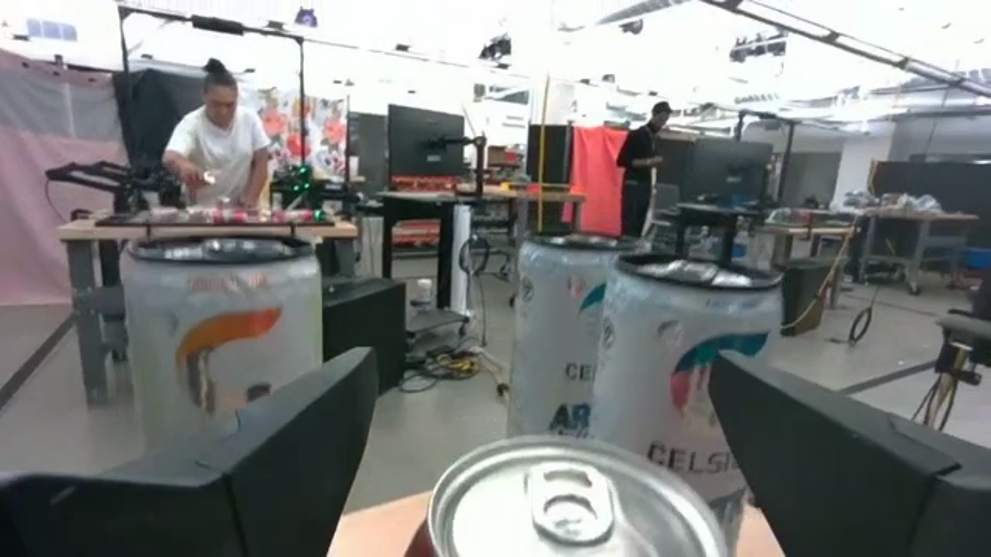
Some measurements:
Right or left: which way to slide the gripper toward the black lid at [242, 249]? For the black lid at [242, 249], it's left.
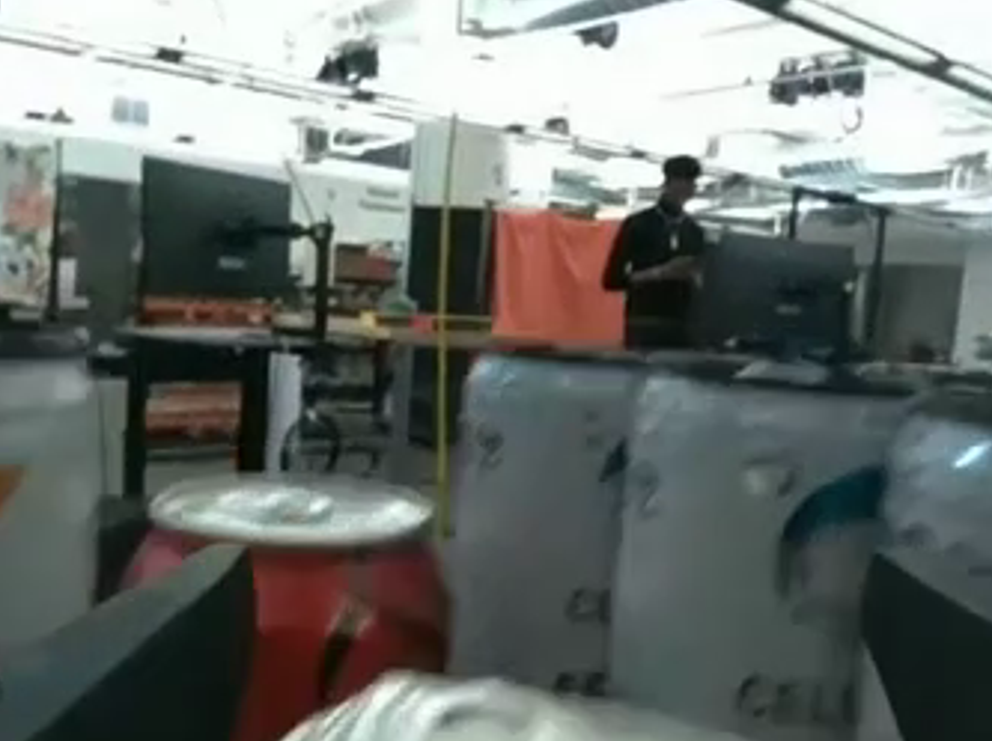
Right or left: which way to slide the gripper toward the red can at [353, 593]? For the red can at [353, 593], it's left.
